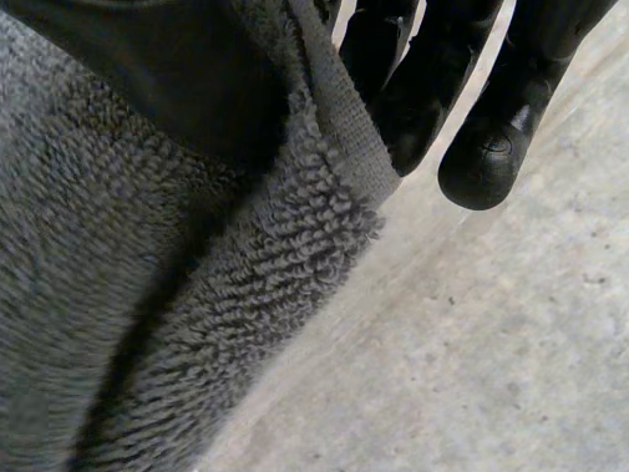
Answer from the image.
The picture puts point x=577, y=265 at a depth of 61 cm.
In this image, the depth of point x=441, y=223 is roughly 68 cm.
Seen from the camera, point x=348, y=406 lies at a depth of 66 cm.
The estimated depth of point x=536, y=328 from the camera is 61 cm.
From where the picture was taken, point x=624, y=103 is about 63 cm away.
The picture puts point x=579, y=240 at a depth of 62 cm.
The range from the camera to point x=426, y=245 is 68 cm.
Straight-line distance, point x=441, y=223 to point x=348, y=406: 28 cm.
